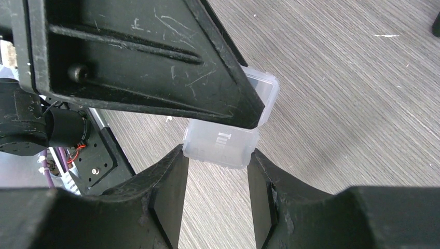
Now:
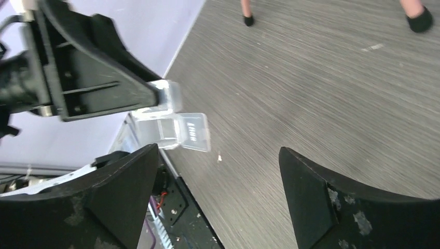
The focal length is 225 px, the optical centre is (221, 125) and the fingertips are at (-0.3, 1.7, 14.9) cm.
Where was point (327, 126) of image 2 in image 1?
[313, 110]
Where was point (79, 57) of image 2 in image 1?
out of view
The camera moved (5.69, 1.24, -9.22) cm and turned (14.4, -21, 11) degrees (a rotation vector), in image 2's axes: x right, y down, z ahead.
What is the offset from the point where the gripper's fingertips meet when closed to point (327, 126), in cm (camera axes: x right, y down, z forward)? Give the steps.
In image 1: (313, 110)
Lens distortion: small
Corrected for the turn = (313, 110) rotated by (-14.4, 21, -11) degrees = (433, 139)
Disparity in x = 433 − 327 = 106 px
Pixels from centre = 433 − 221 = 212 px
Depth = (focal length × move right − pixels from centre × move ahead) ÷ disparity = (225 × 5.69 − 212 × (-9.22)) ÷ 106 = (1280.25 − (-1954.64)) ÷ 106 = 3234.89 ÷ 106 = 30.5 cm
Right of the camera = (x − centre x) × depth ÷ focal length = (327 − 221) × 30.5 ÷ 225 = 14.4 cm
Down from the camera = (y − centre y) × depth ÷ focal length = (126 − 125) × 30.5 ÷ 225 = 0.1 cm
From the fingertips = (right, down, depth) − fingertips = (14.4, 0.1, 30.5) − (-0.3, 1.7, 14.9) = (14.7, -1.6, 15.6) cm
If I closed now, would that point be between the fingertips? no
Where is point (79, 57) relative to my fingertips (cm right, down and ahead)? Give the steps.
In image 1: out of view, so can't triangulate
Depth by eye ≈ 18.7 cm
Right of the camera = (x − centre x) × depth ÷ focal length = (79 − 221) × 18.7 ÷ 225 = -11.8 cm
Down from the camera = (y − centre y) × depth ÷ focal length = (57 − 125) × 18.7 ÷ 225 = -5.7 cm
From the fingertips = (right, down, depth) − fingertips = (-11.8, -5.7, 18.7) − (-0.3, 1.7, 14.9) = (-11.5, -7.4, 3.8) cm
If I closed now, would that point be between the fingertips? no
